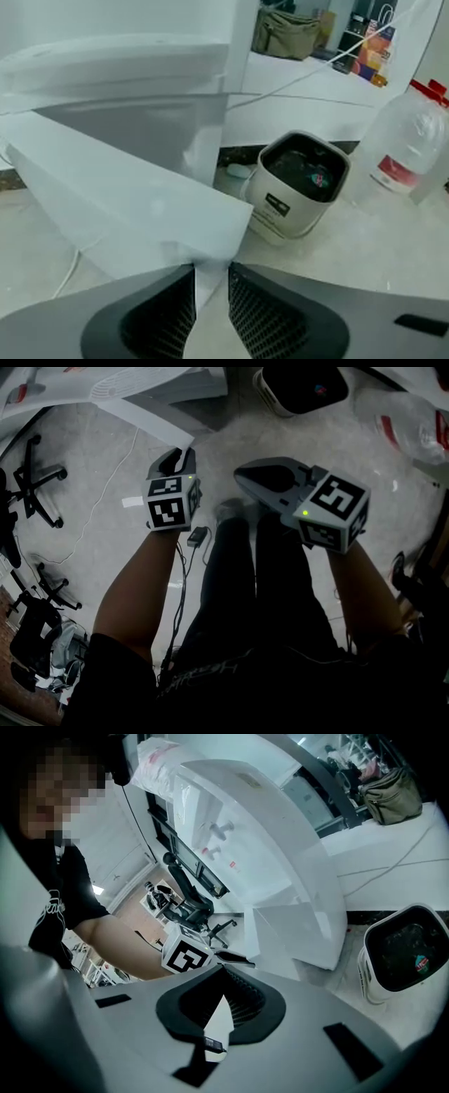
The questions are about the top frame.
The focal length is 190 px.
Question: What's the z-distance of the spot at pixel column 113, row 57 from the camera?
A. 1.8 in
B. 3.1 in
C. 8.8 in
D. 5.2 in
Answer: D. 5.2 in

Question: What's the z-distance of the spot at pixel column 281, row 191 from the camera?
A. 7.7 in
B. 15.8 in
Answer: B. 15.8 in

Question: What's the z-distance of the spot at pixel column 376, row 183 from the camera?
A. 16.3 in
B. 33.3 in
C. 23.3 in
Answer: C. 23.3 in

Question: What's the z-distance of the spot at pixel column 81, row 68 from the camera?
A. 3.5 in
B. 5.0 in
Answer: B. 5.0 in

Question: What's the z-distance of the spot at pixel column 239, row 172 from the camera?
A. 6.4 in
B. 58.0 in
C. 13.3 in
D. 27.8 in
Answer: D. 27.8 in

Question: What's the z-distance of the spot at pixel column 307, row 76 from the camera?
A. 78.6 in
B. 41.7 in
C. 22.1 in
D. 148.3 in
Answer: C. 22.1 in

